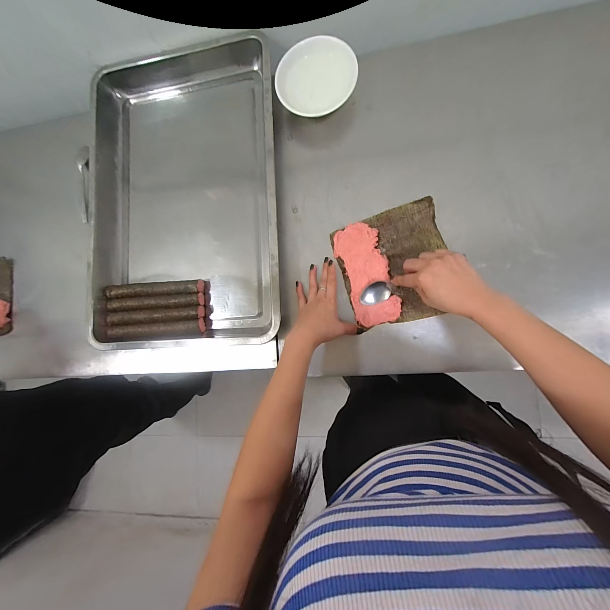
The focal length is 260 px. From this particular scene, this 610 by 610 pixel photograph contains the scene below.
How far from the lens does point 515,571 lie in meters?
0.118

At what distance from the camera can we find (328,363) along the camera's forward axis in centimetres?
47.0

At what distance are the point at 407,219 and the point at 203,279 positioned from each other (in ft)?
1.333

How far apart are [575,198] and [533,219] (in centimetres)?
6.6

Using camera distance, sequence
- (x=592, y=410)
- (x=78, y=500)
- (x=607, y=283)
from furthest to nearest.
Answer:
(x=78, y=500)
(x=607, y=283)
(x=592, y=410)

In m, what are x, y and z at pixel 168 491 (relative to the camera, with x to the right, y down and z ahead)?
(-0.688, 0.939, 1.305)

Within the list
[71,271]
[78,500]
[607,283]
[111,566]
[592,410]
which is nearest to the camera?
[592,410]

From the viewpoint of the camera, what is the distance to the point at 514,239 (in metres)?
0.440

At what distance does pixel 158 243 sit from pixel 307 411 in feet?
3.159

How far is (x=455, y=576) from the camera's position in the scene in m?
0.123

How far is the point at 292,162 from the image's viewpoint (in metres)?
0.506

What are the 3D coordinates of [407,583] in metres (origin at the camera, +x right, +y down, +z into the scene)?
(0.050, 0.136, 0.126)

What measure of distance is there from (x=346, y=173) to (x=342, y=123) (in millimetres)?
98

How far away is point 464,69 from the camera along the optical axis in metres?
0.484

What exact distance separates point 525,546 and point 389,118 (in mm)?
591

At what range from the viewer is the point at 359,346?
0.462m

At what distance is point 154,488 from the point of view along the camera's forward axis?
1293mm

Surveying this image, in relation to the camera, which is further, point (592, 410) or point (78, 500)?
point (78, 500)

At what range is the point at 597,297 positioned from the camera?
0.411 meters

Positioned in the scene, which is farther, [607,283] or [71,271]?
[71,271]

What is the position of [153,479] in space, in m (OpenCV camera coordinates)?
(-0.763, 0.877, 1.298)

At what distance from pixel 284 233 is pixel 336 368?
0.271 metres

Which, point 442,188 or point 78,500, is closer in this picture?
point 442,188
